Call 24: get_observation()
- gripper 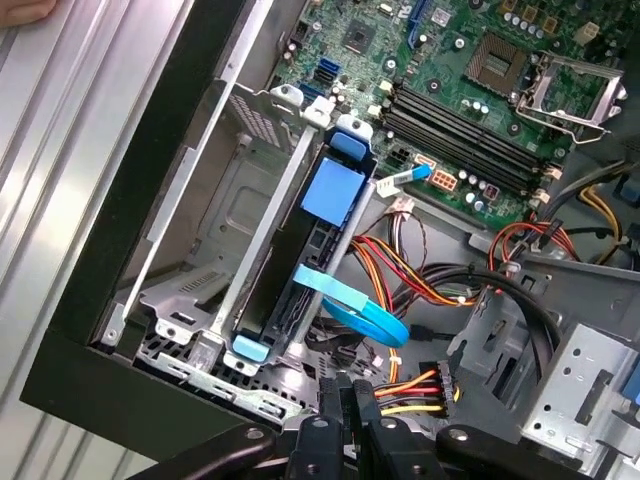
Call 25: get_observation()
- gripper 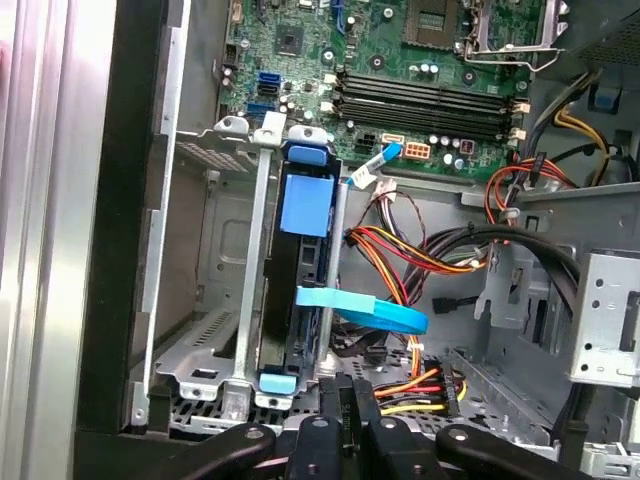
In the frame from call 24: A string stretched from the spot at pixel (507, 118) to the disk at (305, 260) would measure 10 inches.
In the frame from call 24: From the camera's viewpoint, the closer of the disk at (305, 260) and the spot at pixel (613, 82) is the disk at (305, 260).
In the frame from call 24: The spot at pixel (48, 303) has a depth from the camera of 14 inches.
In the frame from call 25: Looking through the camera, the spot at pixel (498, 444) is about 4 inches away.
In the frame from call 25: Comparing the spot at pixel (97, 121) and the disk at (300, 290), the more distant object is the spot at pixel (97, 121).
